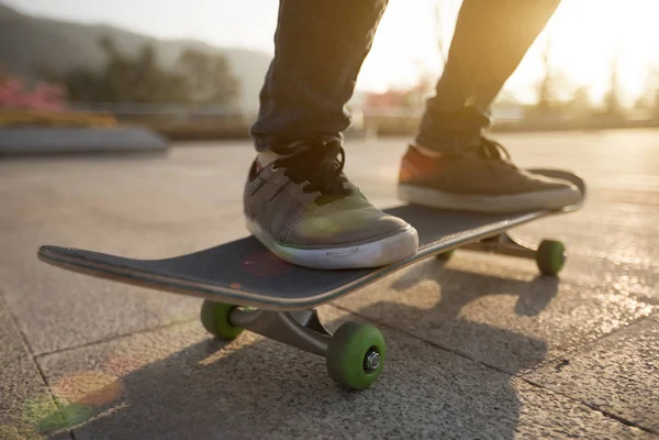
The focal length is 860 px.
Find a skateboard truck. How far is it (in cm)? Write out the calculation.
Location: (309, 337)
Edge pixels: (201, 308), (383, 361)
Size in pixels = sqrt((383 - 201)^2 + (361 - 308)^2) = 190 px
True size ≈ 20.7 cm
Depth = focal length * true size / size in pixels = 860 * 20.7 / 190 = 93.7 cm
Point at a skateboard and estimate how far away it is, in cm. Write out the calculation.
Location: (298, 287)
Edge pixels: (43, 261), (566, 252)
Size in pixels = sqrt((566 - 43)^2 + (261 - 252)^2) = 523 px
True size ≈ 56.4 cm
Depth = focal length * true size / size in pixels = 860 * 56.4 / 523 = 92.7 cm
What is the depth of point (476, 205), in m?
1.24
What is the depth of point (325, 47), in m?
0.99
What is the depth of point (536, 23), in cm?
122.4
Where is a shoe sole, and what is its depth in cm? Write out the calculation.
Location: (490, 201)
Edge pixels: (400, 197), (578, 201)
Size in pixels = sqrt((578 - 400)^2 + (201 - 197)^2) = 178 px
True size ≈ 25.9 cm
Depth = focal length * true size / size in pixels = 860 * 25.9 / 178 = 125.1 cm
